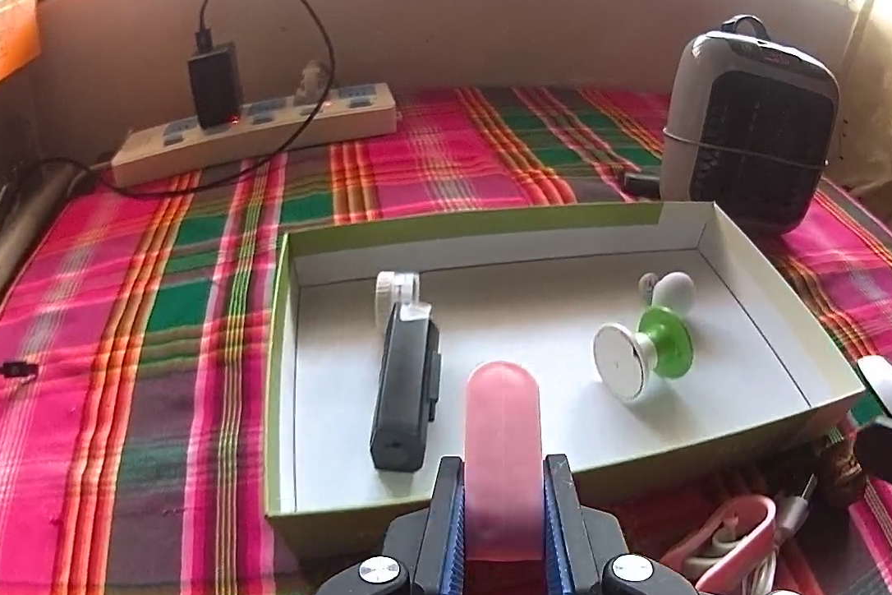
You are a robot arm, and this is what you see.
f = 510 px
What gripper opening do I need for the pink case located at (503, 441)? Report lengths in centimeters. 1.7 cm
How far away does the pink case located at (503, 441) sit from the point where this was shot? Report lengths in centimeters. 11.1 cm
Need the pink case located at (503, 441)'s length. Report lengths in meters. 0.047 m
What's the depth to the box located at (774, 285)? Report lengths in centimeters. 23.4 cm
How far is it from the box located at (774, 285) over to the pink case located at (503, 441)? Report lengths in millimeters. 194 mm
